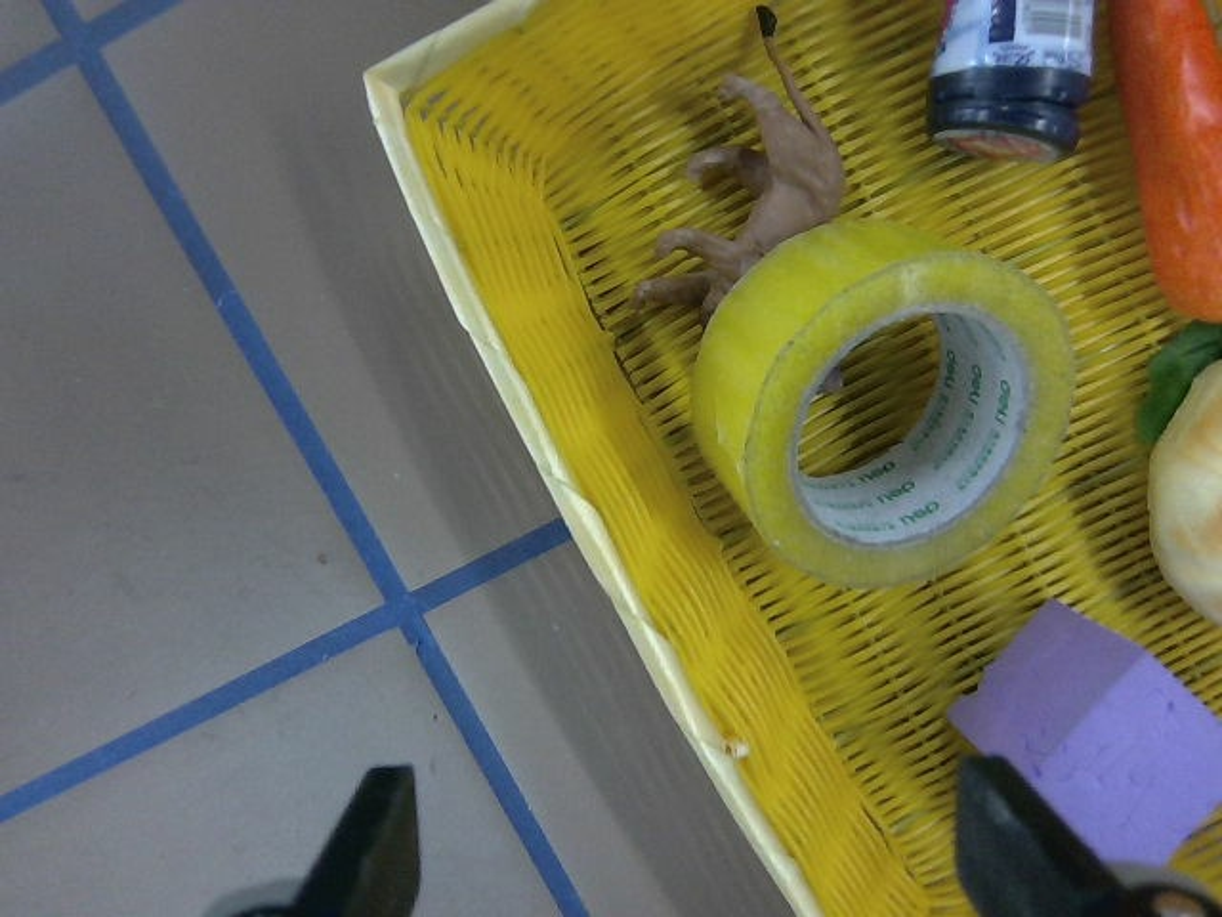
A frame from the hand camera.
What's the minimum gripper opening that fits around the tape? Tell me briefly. To fit around the tape, the fingers should spread 4.7 in.
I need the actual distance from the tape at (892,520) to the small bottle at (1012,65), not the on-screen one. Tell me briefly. The tape at (892,520) and the small bottle at (1012,65) sit about 5.8 in from each other.
